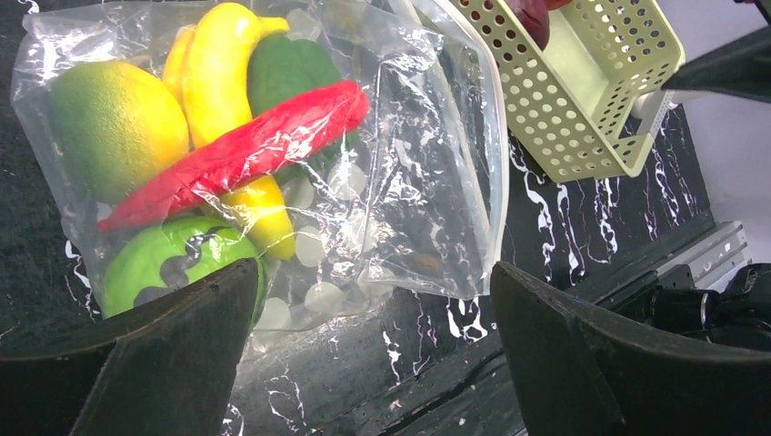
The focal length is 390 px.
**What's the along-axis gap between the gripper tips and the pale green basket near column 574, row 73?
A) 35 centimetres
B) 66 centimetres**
A

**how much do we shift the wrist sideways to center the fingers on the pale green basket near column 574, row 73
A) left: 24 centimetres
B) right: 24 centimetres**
B

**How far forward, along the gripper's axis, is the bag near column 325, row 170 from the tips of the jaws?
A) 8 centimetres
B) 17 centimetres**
A

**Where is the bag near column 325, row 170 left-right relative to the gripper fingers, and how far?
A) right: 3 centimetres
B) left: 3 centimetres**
B

